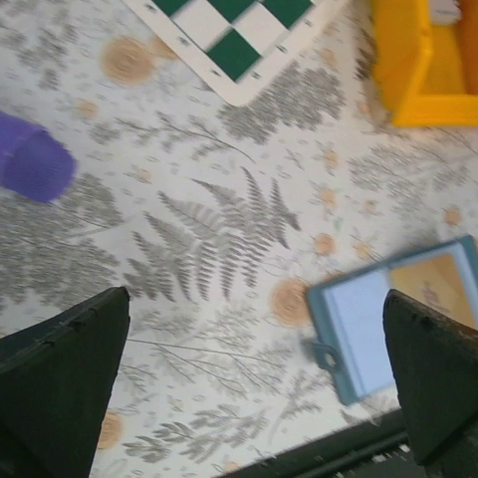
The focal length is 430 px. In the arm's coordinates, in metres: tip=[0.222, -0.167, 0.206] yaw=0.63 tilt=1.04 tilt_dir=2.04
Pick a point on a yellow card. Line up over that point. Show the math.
Yellow card: at (428, 279)
Where the gripper would land: (189, 302)
Offset right in the image ≈ 0.201 m
Offset up in the image ≈ 0.022 m
Image right, in the arm's axes = (cos(yaw), sin(yaw)) = (cos(0.63), sin(0.63)) = (0.808, 0.589)
Image up, in the arm's axes = (-sin(yaw), cos(yaw)) = (-0.589, 0.808)
Move = offset right × image right + offset up × image up = 0.201 × (0.808, 0.589) + 0.022 × (-0.589, 0.808) = (0.149, 0.136) m
Goal = tip + move = (0.222, -0.167) + (0.149, 0.136) = (0.371, -0.031) m
Distance to move = √(0.149² + 0.136²) = 0.202 m
Lined up before the move (within 0.02 m)? 0.202 ≥ 0.02, so no
